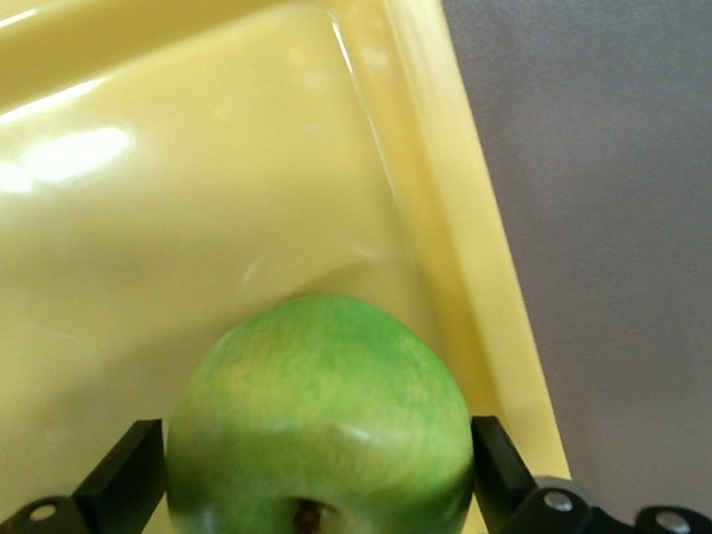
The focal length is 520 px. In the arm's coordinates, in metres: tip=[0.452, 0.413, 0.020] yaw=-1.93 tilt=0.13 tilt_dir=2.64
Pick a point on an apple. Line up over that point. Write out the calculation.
Apple: pixel (320, 432)
Spot straight below the gripper: (318, 428)
Gap right in the picture ≈ 0.004 m
Gap up in the picture ≈ 0.029 m
Picture right, in the arm's axes = (cos(yaw), sin(yaw)) = (cos(-1.93), sin(-1.93)) = (-0.352, -0.936)
Picture up, in the arm's axes = (-sin(yaw), cos(yaw)) = (0.936, -0.352)
Move = gap right × picture right + gap up × picture up = 0.004 × (-0.352, -0.936) + 0.029 × (0.936, -0.352) = (0.026, -0.014) m
New position = tip + move = (0.452, 0.413) + (0.026, -0.014) = (0.478, 0.399) m
Distance to move = √(0.026² + (-0.014)²) = 0.030 m
Lined up to begin with (within 0.02 m)? 0.030 ≥ 0.02, so no
